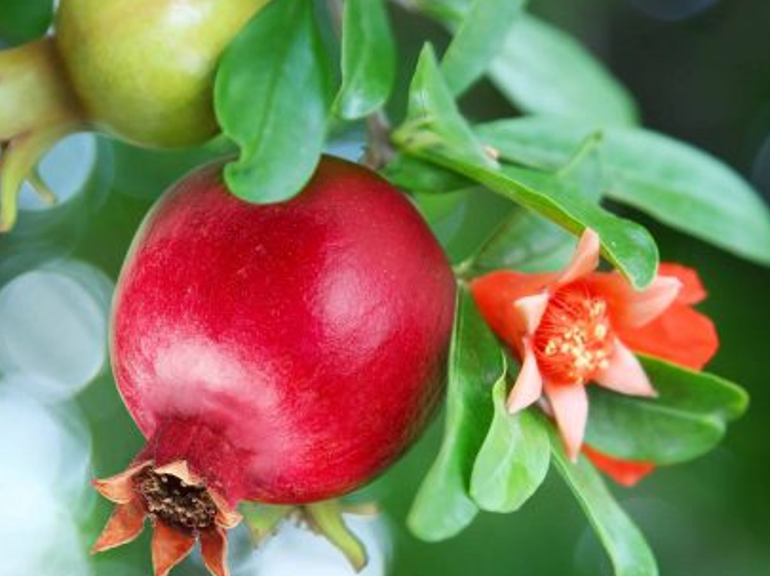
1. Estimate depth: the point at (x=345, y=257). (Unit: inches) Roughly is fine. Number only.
16
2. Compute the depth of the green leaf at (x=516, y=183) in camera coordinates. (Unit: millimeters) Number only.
403
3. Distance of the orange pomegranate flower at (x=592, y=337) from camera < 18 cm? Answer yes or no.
No.
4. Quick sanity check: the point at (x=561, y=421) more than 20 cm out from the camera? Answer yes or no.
Yes.
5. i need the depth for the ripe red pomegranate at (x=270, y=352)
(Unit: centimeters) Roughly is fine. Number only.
40
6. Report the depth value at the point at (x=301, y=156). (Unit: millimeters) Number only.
415
